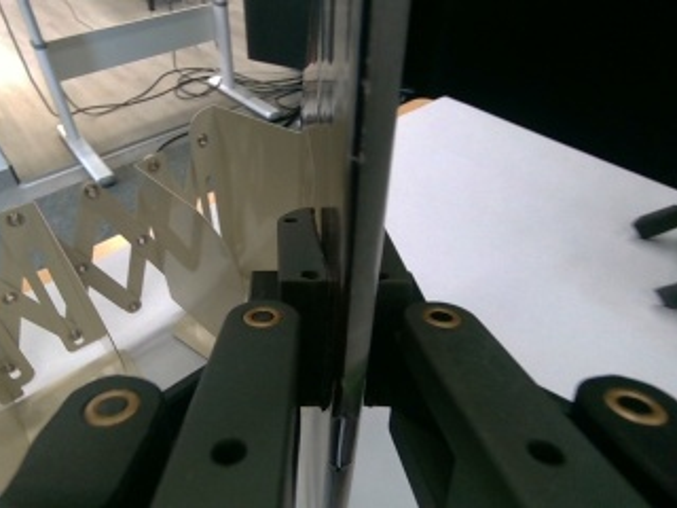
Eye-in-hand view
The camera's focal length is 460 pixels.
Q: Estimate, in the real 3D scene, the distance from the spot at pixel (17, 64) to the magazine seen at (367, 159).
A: 299.2 cm
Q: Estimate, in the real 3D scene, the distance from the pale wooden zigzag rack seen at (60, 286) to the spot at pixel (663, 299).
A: 47.9 cm
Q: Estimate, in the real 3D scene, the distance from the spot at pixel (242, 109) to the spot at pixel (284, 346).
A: 216.1 cm
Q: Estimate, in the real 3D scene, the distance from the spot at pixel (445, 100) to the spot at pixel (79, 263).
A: 59.1 cm
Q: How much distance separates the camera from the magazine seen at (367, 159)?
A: 6.1 cm
